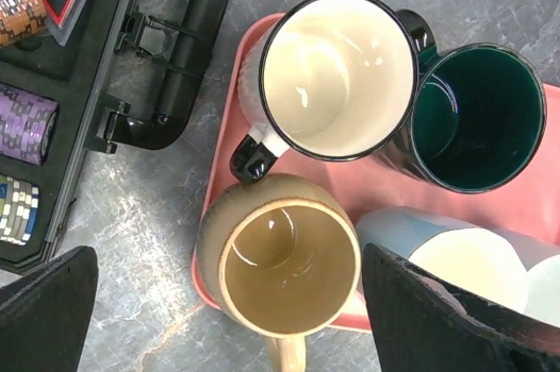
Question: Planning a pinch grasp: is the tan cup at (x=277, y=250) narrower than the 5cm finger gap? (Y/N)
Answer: N.

